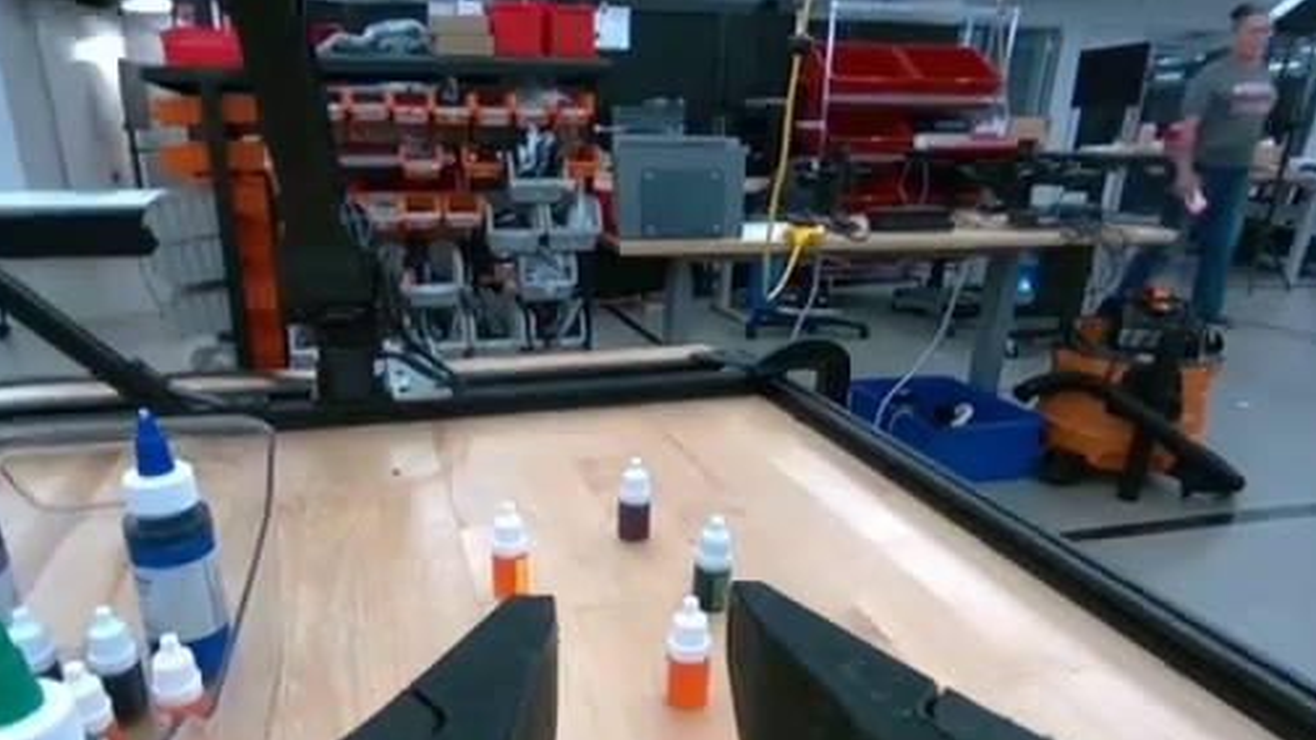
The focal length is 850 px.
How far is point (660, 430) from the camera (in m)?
0.694
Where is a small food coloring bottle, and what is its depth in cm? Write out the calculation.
Location: (689, 636)
Edge pixels: (689, 597), (689, 709)
Size in the image = 709 - 597 = 112 px
Real size ~ 4.7 cm
Depth = focal length * real size / size in the image = 850 * 4.7 / 112 = 35.7 cm
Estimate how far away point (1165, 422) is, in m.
2.226
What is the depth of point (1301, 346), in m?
3.769
